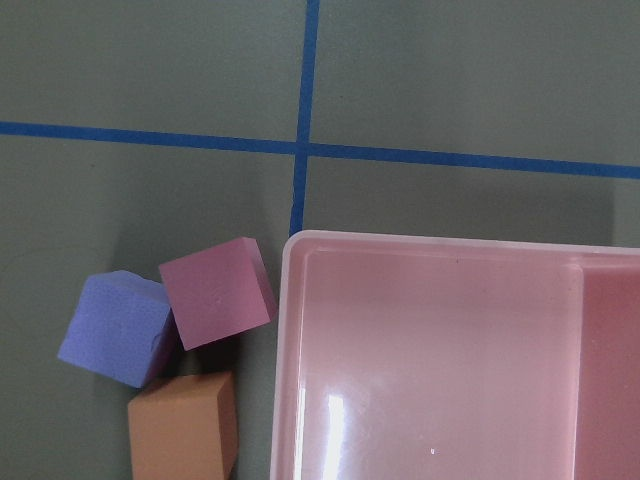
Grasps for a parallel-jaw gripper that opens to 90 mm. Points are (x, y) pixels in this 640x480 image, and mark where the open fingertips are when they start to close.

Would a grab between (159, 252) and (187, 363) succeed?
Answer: Yes

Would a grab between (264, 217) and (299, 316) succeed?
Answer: No

